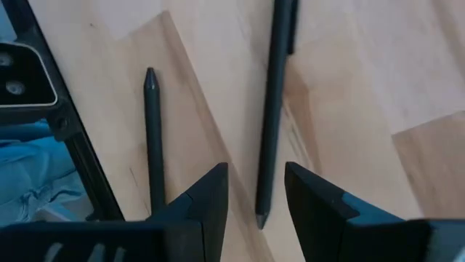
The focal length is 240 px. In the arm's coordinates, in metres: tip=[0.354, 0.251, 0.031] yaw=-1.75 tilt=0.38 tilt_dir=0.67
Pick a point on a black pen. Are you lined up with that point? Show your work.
Black pen: at (270, 123)
Going straight down, the gripper lands at: (268, 160)
Error right in the image: about 0.001 m
Error up in the image: about 0.021 m
Image right, in the arm's axes = (cos(yaw), sin(yaw)) = (cos(-1.75), sin(-1.75)) = (-0.178, -0.984)
Image up, in the arm's axes = (-sin(yaw), cos(yaw)) = (0.984, -0.178)
Move = error right * image right + error up * image up = 0.001 * (-0.178, -0.984) + 0.021 * (0.984, -0.178) = (0.020, -0.005) m
New position = tip + move = (0.354, 0.251) + (0.020, -0.005) = (0.374, 0.246) m
Length of the move = sqrt(0.020^2 + (-0.005)^2) = 0.021 m
Lined up (within 0.02 m)? 0.021 >= 0.02, so no
